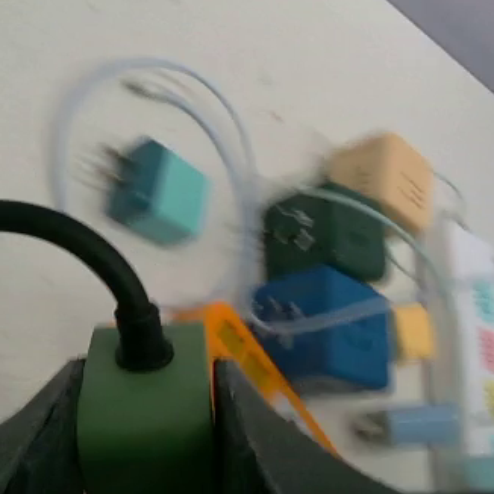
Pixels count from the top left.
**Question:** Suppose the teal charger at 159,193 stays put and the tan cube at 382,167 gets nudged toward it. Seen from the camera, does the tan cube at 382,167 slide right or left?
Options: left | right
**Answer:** left

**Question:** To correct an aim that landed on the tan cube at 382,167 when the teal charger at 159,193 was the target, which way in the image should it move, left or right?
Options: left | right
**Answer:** left

